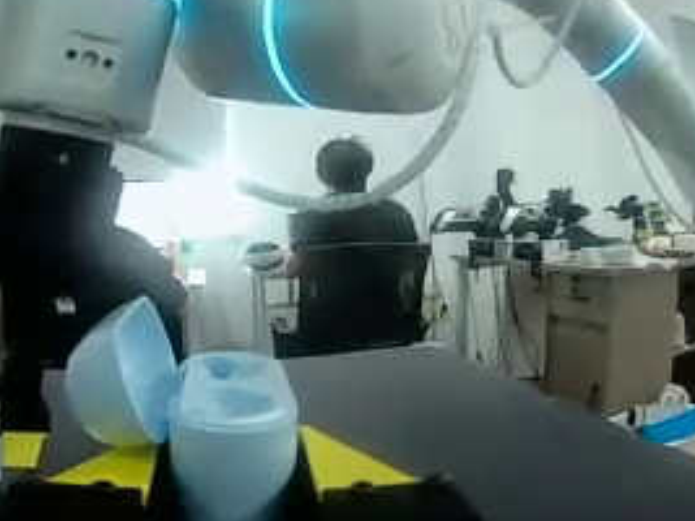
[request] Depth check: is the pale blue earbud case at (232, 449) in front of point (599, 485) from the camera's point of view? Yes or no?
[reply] Yes
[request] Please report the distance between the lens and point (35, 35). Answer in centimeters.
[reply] 19.8 cm
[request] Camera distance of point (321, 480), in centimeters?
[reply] 9.5 cm
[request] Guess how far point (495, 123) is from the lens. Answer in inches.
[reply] 117.3 in
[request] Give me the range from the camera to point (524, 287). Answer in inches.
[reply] 82.9 in
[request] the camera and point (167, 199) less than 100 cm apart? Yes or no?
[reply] No
